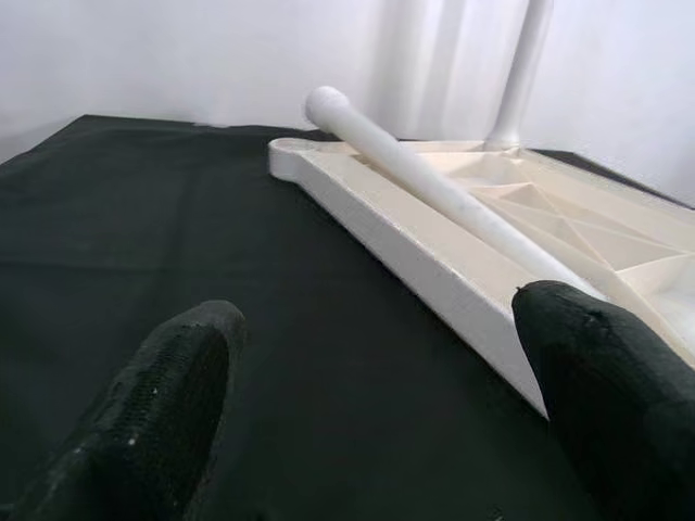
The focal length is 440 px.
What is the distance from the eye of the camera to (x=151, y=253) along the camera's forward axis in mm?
296

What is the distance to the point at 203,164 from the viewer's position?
0.467 metres

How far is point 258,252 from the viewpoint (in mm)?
312

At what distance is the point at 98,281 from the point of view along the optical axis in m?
0.262

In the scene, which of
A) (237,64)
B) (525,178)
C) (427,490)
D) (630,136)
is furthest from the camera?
(630,136)

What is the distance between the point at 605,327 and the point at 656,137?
97.3 cm

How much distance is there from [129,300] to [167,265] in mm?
42

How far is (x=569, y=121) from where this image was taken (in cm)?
78.4

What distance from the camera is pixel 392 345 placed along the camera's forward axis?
23.9cm

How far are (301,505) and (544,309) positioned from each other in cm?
11.7

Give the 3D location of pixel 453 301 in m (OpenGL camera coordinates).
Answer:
(0.053, -0.022, -0.229)

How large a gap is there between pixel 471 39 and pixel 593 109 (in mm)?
276

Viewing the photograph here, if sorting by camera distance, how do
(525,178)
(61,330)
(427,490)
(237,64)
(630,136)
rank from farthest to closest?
(630,136) → (237,64) → (525,178) → (61,330) → (427,490)

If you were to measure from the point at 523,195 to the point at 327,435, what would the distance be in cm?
26.7

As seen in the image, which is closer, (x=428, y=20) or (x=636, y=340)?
(x=636, y=340)

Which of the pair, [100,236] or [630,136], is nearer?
[100,236]

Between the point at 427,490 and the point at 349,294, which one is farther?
the point at 349,294

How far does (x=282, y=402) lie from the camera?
0.197m

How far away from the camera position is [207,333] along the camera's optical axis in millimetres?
79

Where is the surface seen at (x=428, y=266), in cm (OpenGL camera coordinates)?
(4.3, -0.4, -24.4)

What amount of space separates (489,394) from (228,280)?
6.50 inches

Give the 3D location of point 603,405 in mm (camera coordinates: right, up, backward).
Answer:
(38, -22, -67)

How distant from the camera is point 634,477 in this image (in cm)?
6.1
